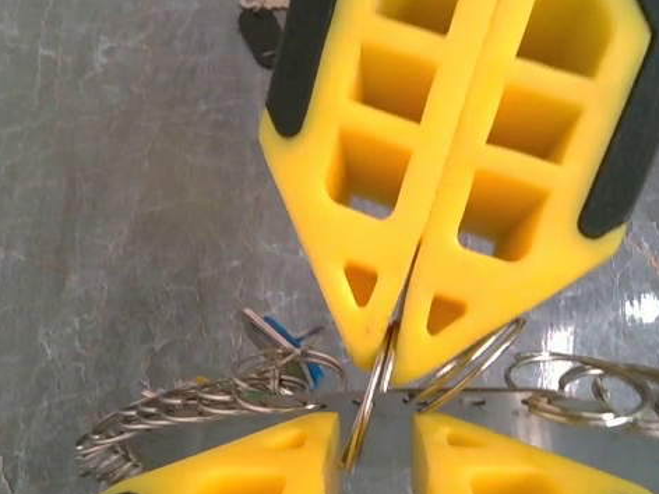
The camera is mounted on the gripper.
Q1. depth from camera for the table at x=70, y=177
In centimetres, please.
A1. 27.7 centimetres from the camera.

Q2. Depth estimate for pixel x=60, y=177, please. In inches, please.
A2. Roughly 10.9 inches from the viewpoint.

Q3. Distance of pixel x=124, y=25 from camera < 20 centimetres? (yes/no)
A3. no

